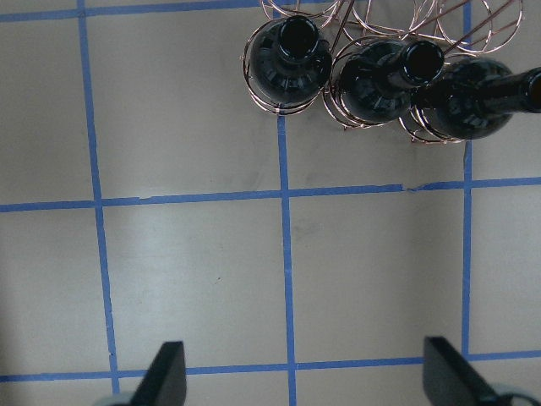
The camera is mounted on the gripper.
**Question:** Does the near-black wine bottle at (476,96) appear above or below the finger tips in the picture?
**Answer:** above

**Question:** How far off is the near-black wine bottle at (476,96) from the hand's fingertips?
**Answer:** 25.8 centimeters

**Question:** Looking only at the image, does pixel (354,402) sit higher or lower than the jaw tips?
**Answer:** lower

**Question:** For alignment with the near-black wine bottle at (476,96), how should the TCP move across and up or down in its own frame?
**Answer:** right by 15.1 centimeters, then up by 12.9 centimeters

